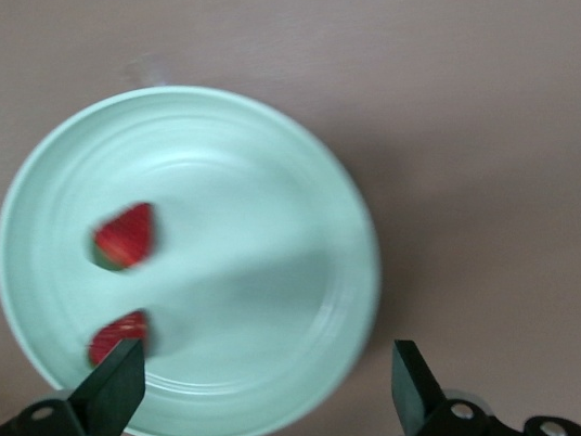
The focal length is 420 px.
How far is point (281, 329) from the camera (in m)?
0.241
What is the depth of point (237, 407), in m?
0.242
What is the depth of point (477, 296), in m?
0.243
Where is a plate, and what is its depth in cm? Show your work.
Position in the image: (272, 219)
Edges: (24, 163), (353, 363)
Size in the image = sqrt((353 - 24)^2 + (363 - 163)^2) = 385 px
Physical size ≈ 19.7 cm
Distance from the camera = focal length * physical size / size in the image = 420 * 19.7 / 385 = 21.5 cm
